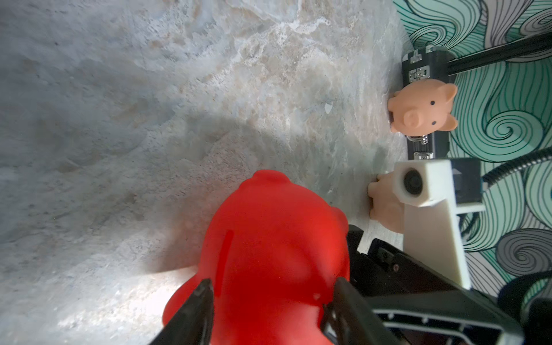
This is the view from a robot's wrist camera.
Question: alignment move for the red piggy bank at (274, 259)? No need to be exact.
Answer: Right by 1 millimetre, up by 11 millimetres.

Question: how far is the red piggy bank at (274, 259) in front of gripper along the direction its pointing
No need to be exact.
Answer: ~5 millimetres.

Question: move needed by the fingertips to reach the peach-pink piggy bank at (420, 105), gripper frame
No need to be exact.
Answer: Right by 287 millimetres, up by 33 millimetres, forward by 327 millimetres.

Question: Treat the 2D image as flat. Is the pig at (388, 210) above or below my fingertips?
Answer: The pig at (388, 210) appears above the fingertips in the 2D image.

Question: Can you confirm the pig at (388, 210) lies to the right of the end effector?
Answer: Yep.

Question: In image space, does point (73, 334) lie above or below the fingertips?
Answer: Point (73, 334) appears below the fingertips in the camera image.

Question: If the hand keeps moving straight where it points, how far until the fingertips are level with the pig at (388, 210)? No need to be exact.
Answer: ~212 millimetres.

